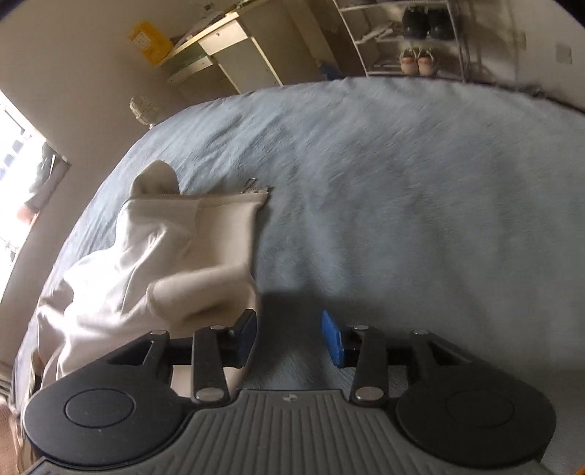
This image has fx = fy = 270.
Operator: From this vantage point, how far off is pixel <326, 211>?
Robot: around 0.269 meters
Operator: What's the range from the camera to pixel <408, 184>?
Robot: around 0.239 meters
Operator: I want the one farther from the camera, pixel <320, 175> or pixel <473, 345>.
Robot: pixel <320, 175>
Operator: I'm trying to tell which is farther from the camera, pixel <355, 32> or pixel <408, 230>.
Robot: pixel <355, 32>
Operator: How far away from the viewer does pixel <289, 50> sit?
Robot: around 0.941 meters
